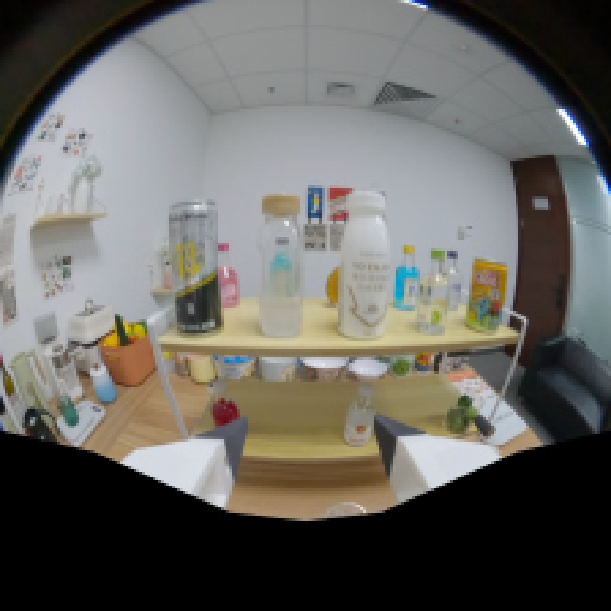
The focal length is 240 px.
Which of the image's two halves, right or left, should you print if you want the blue bottle located at x=407, y=279 in the print? Return JSON. Answer: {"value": "right"}
Which side edge of the image does the blue bottle located at x=407, y=279 fail to be nearer to than the dark can-shaped jar, left or right? Return JSON. Answer: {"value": "left"}
If x were measured rightward from the left edge, which of the orange pot located at x=129, y=358 and the image centre would have the higher x, the centre or the object? Return JSON. Answer: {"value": "the centre"}
What sign is the dark can-shaped jar's horizontal offset from centre if leftward counts as positive, positive or negative? Return JSON. Answer: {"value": "positive"}
